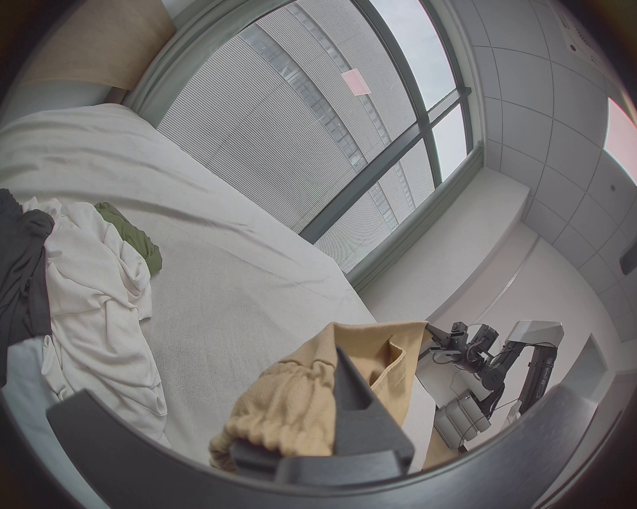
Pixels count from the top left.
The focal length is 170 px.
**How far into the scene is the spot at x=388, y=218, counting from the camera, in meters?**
approximately 1.8 m

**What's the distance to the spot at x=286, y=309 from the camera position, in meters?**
approximately 0.5 m

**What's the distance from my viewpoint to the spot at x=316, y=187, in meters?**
approximately 1.4 m

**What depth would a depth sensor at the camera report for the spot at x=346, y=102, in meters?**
approximately 1.0 m

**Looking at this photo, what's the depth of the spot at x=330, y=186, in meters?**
approximately 1.4 m

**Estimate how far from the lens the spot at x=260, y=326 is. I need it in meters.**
approximately 0.3 m

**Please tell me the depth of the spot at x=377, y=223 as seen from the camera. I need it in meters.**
approximately 1.7 m

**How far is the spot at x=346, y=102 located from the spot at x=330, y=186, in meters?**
approximately 0.7 m

